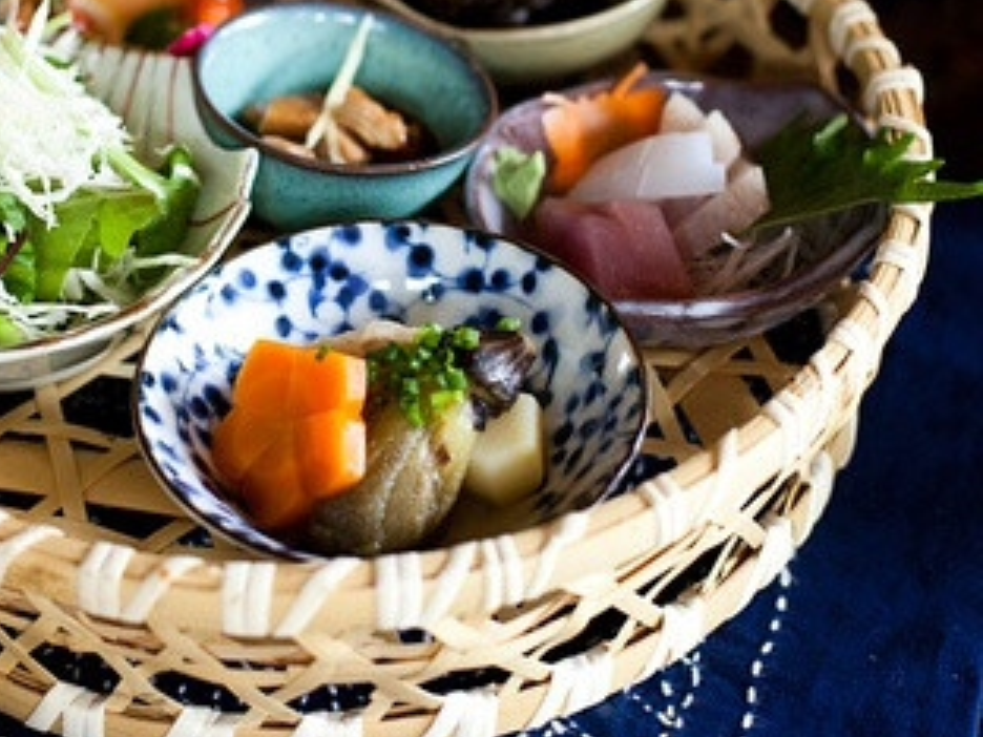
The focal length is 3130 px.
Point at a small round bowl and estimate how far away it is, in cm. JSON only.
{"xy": [61, 351], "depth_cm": 75.9}
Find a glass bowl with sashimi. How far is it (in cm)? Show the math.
Pixel: (688, 196)
Endpoints: (467, 177), (883, 215)
Span in the image = sqrt((883 - 467)**2 + (215 - 177)**2) = 418 px
True span ~ 10.7 cm
Depth = focal length * true span / span in the image = 3130 * 10.7 / 418 = 80.1 cm
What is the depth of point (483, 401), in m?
0.743
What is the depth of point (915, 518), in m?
0.786
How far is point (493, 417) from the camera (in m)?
0.743
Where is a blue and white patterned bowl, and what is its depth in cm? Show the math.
Pixel: (395, 291)
Endpoints: (143, 354), (641, 360)
Span in the image = sqrt((641 - 143)**2 + (360 - 354)**2) = 498 px
True span ~ 12.1 cm
Depth = focal length * true span / span in the image = 3130 * 12.1 / 498 = 76.1 cm
